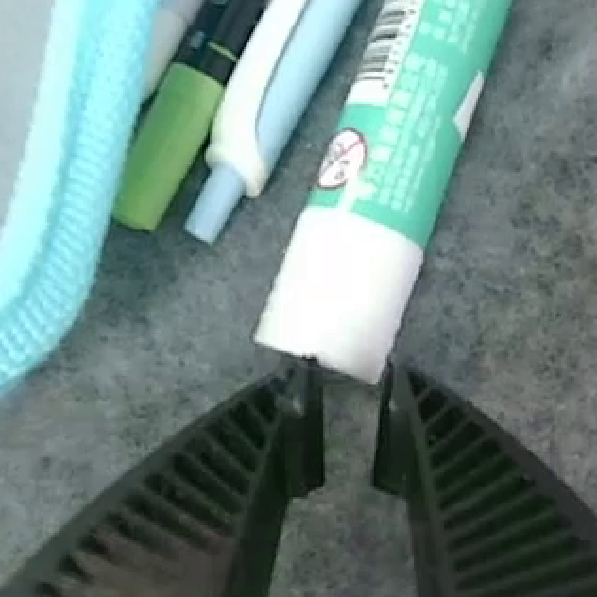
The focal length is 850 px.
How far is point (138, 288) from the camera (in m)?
0.133
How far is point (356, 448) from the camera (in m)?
0.135
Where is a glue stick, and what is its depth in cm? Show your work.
Location: (405, 121)
Edge pixels: (347, 96), (464, 139)
Size in pixels = sqrt((464 - 347)**2 + (139 - 96)**2) = 125 px
Physical size ~ 2.0 cm
Depth = focal length * physical size / size in pixels = 850 * 2.0 / 125 = 13.6 cm
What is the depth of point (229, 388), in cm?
13.4
